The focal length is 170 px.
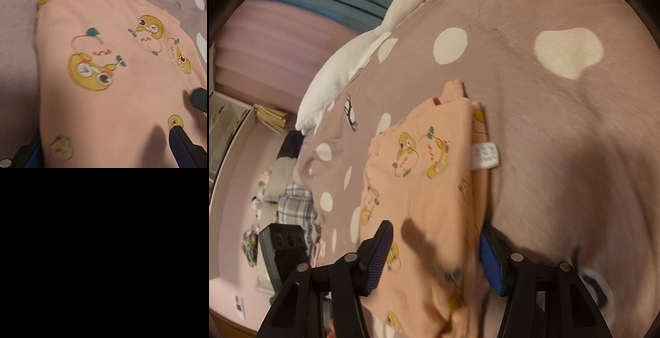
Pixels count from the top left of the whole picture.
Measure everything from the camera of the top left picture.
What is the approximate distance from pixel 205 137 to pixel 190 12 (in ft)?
0.908

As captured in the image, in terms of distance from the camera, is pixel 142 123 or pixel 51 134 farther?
pixel 142 123

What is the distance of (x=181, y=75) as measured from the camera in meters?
0.175

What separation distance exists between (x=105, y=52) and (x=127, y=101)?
0.040 m

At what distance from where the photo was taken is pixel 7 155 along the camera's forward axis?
92mm

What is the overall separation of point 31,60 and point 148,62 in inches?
3.99

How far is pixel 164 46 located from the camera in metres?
0.185

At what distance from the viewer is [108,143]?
0.343ft

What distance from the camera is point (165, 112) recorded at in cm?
13.8

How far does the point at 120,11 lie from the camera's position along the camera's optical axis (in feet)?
0.524

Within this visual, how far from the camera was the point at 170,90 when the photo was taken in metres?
0.153

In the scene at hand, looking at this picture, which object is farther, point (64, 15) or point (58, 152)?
point (64, 15)

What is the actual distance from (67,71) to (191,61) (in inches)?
6.33

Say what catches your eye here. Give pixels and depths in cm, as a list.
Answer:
- folded peach garment (114, 95): 12.0 cm

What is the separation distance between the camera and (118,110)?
117 millimetres

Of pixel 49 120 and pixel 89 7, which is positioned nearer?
pixel 49 120

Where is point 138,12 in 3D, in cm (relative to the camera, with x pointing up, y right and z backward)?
(7.7, 3.7, -17.5)

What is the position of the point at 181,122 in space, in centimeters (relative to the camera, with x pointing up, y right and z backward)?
(-3.5, 7.0, -14.4)
